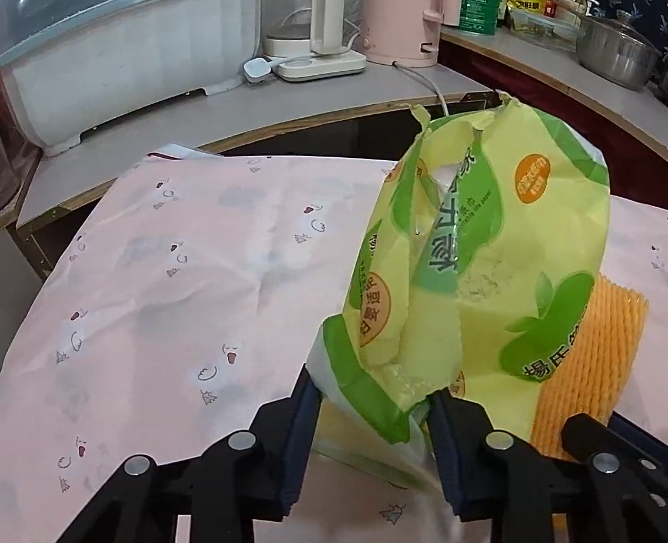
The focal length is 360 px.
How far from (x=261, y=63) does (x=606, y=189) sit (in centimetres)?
48.6

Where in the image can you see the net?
(598, 361)

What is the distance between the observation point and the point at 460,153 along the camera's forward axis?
11.4cm

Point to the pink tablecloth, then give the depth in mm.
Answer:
(163, 278), 209 mm

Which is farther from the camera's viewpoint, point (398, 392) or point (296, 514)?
point (296, 514)

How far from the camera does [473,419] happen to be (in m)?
0.08

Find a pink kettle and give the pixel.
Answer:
(410, 2)

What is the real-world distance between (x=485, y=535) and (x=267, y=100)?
49.1 cm

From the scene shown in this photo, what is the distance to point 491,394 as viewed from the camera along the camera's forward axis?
12.0 cm

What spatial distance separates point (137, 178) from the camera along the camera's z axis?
29.3 centimetres

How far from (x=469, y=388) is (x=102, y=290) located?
0.22 meters

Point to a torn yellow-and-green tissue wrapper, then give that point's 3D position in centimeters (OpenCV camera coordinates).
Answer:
(487, 249), at (4.9, -0.7, 10.9)

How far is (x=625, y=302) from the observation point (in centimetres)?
14.8

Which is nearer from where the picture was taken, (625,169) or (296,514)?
(296,514)

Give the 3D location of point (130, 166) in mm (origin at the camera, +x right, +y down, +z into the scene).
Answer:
(-225, -114, 341)

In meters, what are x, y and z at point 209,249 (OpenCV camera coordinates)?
(-0.081, -0.014, 0.225)

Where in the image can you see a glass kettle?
(310, 13)

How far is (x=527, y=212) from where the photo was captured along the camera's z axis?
0.11 m

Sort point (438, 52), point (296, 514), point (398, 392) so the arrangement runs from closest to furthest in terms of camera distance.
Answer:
point (398, 392)
point (296, 514)
point (438, 52)

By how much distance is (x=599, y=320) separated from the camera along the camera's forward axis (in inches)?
5.93

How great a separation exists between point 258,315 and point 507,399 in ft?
0.42

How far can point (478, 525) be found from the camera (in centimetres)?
11.2
